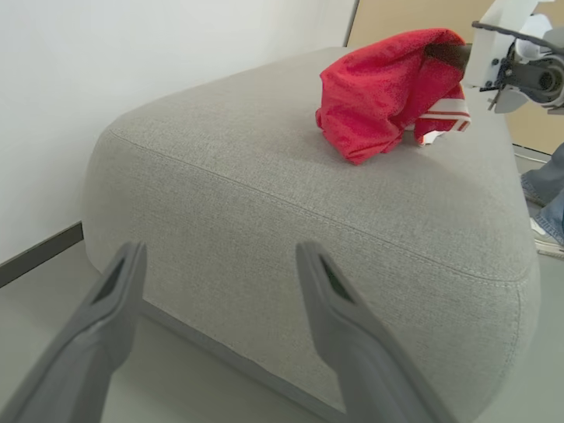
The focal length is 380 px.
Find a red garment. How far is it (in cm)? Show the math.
Pixel: (378, 92)
Opposite edges: (379, 41), (406, 129)
Span in the image = √((406 - 379)² + (129 - 41)²) = 92 px
True span ≈ 10.6 cm
Distance = focal length · true span / span in the image = 380 · 10.6 / 92 = 43.8 cm
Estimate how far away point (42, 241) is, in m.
0.737
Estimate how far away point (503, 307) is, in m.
0.343
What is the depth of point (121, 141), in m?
0.477
